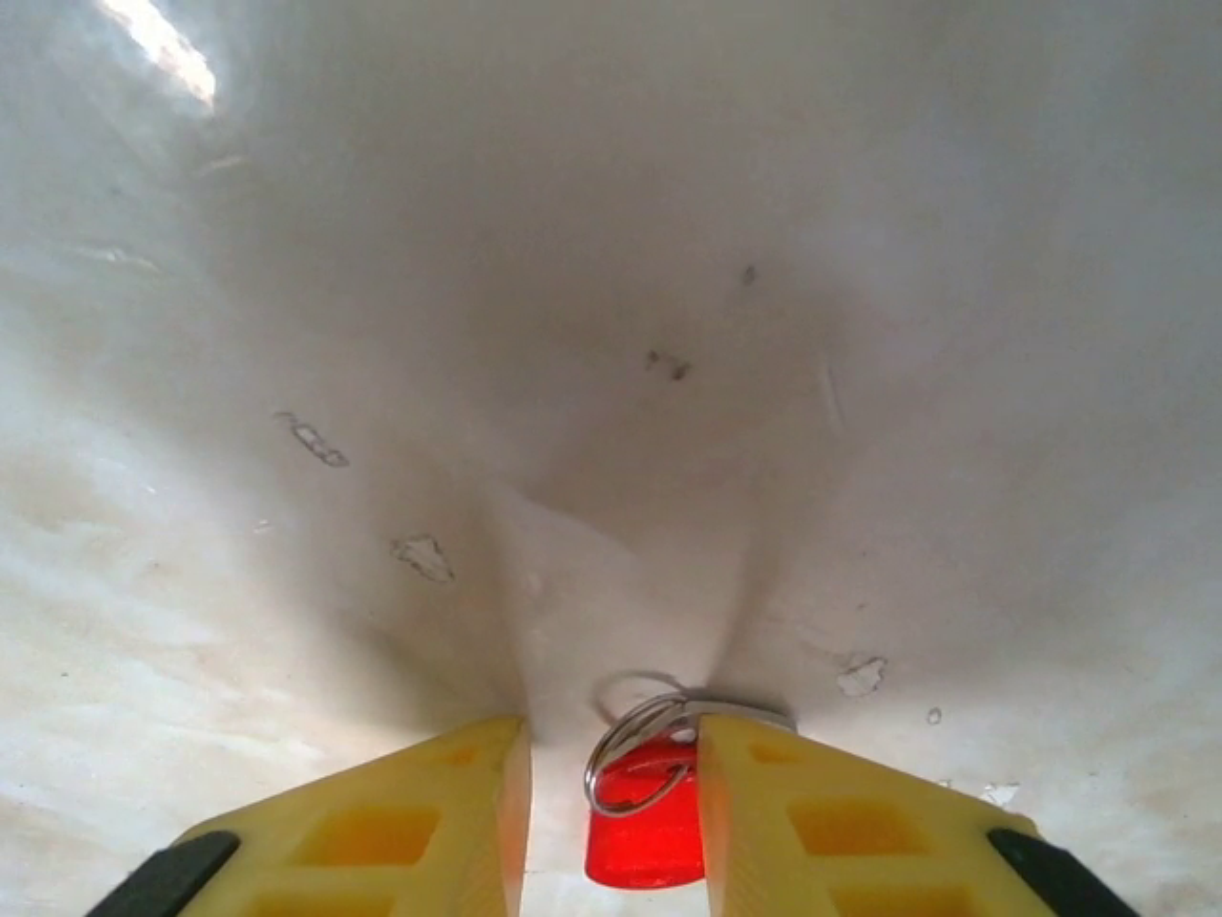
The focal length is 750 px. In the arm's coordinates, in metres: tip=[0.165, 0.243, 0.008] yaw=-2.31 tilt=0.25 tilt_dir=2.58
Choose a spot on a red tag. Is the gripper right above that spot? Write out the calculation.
Red tag: pixel (652, 849)
Going straight down, the gripper lands at: (615, 742)
Offset right in the image ≈ 0.005 m
Offset up in the image ≈ -0.026 m
Image right, in the arm's axes = (cos(yaw), sin(yaw)) = (cos(-2.31), sin(-2.31)) = (-0.674, -0.739)
Image up, in the arm's axes = (-sin(yaw), cos(yaw)) = (0.739, -0.674)
Move = offset right × image right + offset up × image up = 0.005 × (-0.674, -0.739) + (-0.026) × (0.739, -0.674) = (-0.023, 0.014) m
New position = tip + move = (0.165, 0.243) + (-0.023, 0.014) = (0.142, 0.257) m
Length of the move = √((-0.023)² + 0.014²) = 0.027 m
Lined up (within 0.02 m)? 0.027 ≥ 0.02, so no
